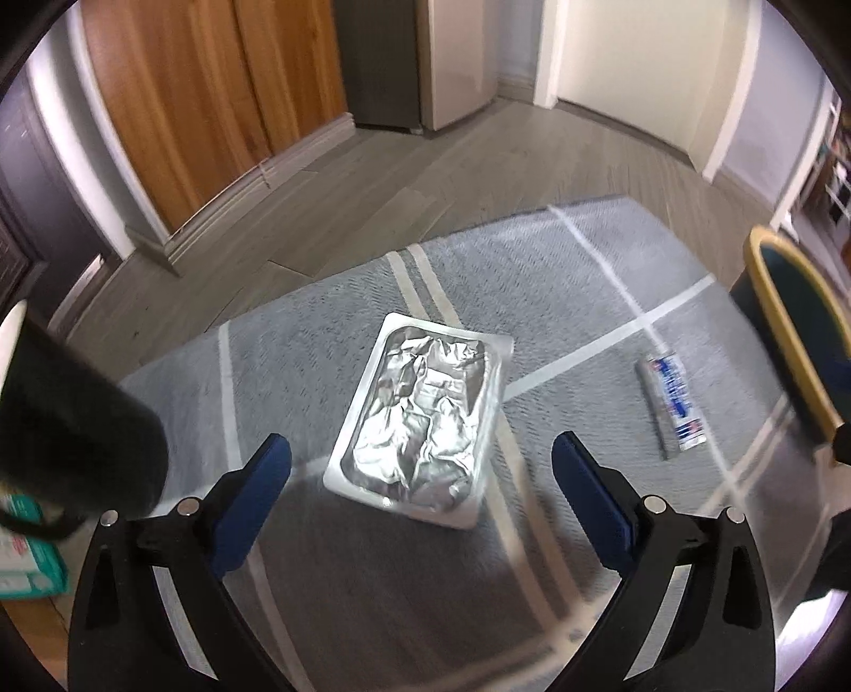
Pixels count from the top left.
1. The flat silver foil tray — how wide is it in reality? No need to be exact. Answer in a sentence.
It measures about 7 cm.
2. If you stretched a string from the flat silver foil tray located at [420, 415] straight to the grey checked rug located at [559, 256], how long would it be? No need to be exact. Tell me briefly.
14 cm or so.
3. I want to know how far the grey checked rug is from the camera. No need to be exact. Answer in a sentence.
It's roughly 20 cm from the lens.
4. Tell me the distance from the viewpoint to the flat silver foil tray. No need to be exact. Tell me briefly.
Roughly 14 cm from the viewpoint.
